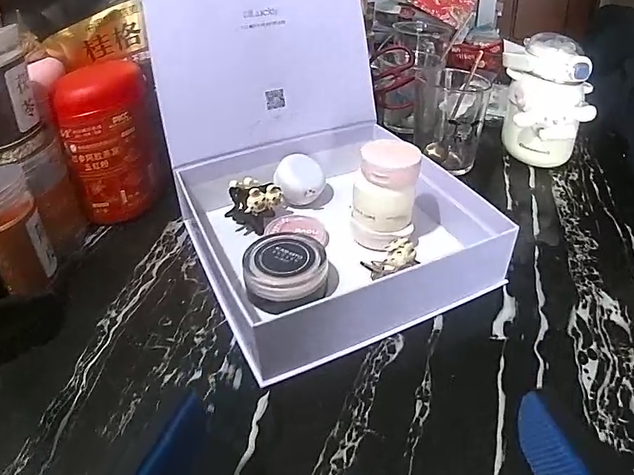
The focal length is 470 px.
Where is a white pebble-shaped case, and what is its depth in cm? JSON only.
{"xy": [299, 178], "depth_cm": 44.3}
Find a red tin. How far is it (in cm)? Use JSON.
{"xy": [106, 139], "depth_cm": 38.6}
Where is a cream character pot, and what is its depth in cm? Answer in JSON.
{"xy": [546, 102], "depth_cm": 49.7}
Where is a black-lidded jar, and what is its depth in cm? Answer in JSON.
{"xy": [285, 268], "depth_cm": 35.1}
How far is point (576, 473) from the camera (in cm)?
8.5
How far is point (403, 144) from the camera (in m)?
0.392
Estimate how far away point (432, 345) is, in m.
0.343
